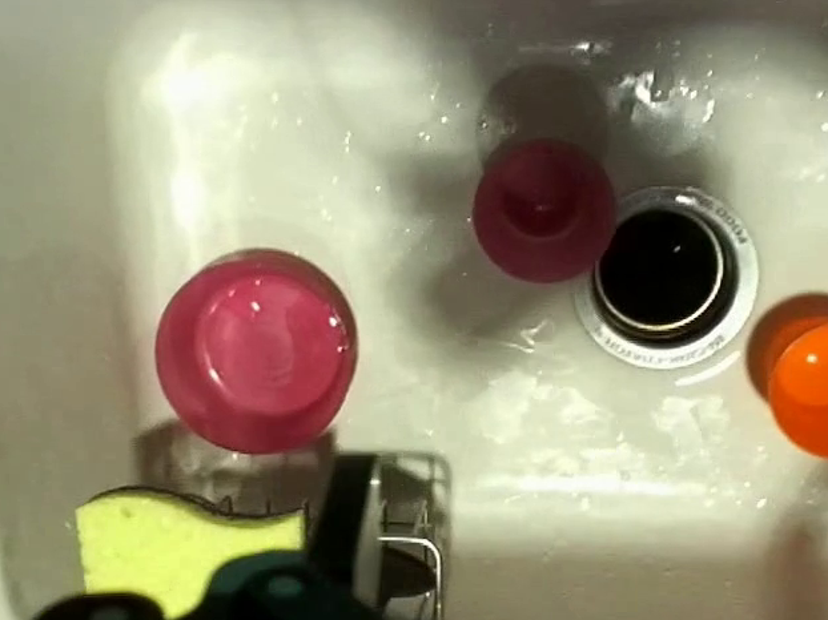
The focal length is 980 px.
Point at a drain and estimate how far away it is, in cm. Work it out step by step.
Location: (674, 280)
Opposite edges: (635, 363), (713, 200)
Size in the image = sqrt((713 - 635)^2 + (363 - 200)^2) = 181 px
Actual size ≈ 10.9 cm
Depth = focal length * actual size / size in the image = 980 * 10.9 / 181 = 59.0 cm
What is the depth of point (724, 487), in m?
0.623
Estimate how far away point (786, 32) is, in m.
0.553
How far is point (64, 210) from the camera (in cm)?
54.4
